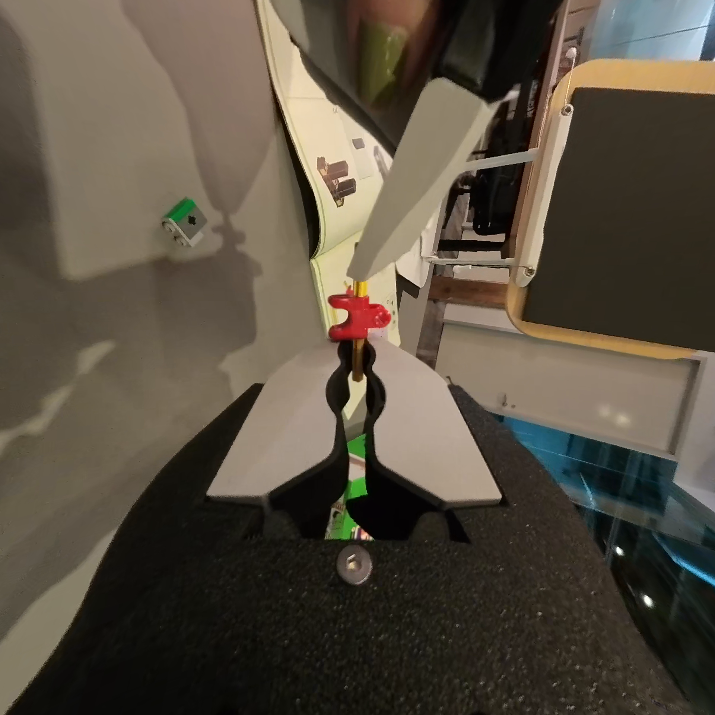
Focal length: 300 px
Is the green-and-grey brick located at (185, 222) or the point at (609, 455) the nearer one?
the green-and-grey brick located at (185, 222)
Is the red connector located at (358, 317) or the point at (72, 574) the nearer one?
the red connector located at (358, 317)
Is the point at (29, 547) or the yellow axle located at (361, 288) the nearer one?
the yellow axle located at (361, 288)
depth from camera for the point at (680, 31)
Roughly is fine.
293 centimeters
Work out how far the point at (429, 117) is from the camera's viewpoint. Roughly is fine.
6 centimeters
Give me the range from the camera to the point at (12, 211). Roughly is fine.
11 centimeters
